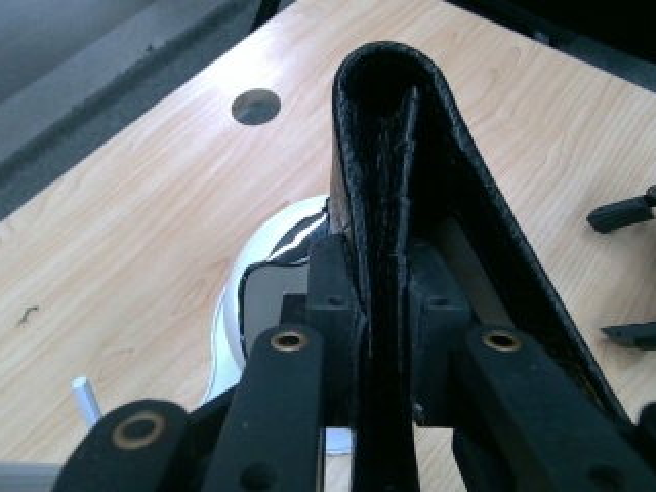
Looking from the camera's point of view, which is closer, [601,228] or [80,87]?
[601,228]

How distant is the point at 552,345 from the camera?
0.094m

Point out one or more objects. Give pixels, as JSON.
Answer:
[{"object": "white stand", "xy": [224, 324]}]

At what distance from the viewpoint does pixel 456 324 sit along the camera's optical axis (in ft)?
0.256

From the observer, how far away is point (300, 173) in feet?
1.308

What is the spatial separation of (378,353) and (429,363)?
0.010 metres

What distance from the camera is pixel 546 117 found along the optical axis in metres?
0.415

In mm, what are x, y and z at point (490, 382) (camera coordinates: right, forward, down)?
(23, 63, 19)

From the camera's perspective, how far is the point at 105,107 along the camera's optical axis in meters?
1.254

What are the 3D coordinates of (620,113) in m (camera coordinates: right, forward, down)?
(0.272, 0.414, -0.123)

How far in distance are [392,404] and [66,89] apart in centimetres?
151.4

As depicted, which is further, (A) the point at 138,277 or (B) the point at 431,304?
(A) the point at 138,277

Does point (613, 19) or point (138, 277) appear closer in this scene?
point (138, 277)

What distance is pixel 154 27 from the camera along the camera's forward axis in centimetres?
139.4

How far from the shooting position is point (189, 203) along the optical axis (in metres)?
0.390

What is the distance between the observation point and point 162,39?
1.367 m

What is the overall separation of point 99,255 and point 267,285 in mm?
214
